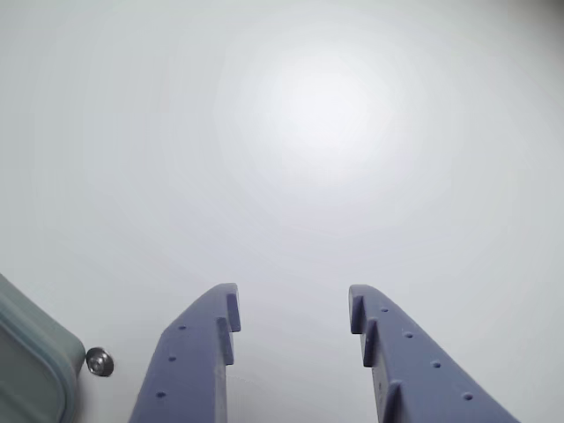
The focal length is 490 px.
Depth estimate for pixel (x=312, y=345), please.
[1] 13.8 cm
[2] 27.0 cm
[2] 27.0 cm

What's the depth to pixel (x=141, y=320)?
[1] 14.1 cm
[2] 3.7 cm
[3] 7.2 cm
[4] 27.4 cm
[4] 27.4 cm

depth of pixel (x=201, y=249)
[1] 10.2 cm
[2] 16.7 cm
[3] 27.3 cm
[3] 27.3 cm

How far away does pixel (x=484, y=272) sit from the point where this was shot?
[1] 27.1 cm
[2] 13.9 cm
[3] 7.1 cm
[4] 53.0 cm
[1] 27.1 cm

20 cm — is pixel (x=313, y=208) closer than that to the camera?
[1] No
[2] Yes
[1] No

